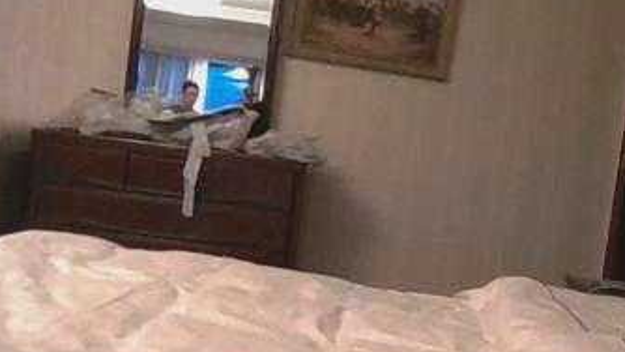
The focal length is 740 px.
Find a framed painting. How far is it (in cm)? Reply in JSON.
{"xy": [377, 6], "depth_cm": 371.3}
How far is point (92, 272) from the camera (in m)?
1.440
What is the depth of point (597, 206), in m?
3.911
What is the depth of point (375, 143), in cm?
377.4
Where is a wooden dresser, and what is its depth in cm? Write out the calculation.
Position in the image: (109, 188)
Endpoints: (32, 179), (299, 215)
Size in pixels = sqrt((299 - 32)^2 + (215 - 179)^2) = 269 px
Real size: about 115.2 cm
Distance = focal length * real size / size in pixels = 740 * 115.2 / 269 = 316.9 cm
